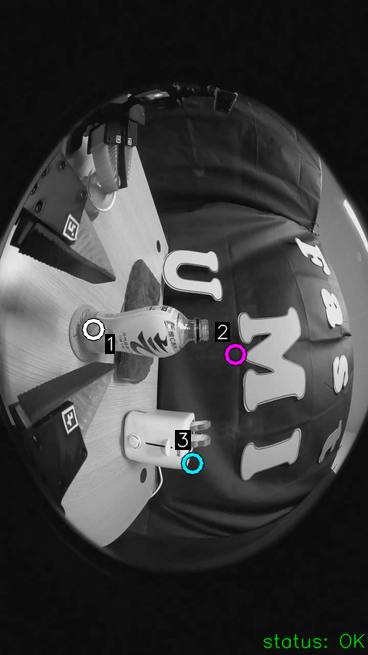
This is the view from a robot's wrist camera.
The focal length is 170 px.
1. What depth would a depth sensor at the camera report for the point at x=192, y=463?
approx. 420 mm
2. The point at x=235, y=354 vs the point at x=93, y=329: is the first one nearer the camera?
no
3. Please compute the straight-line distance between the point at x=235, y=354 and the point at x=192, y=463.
approx. 434 mm
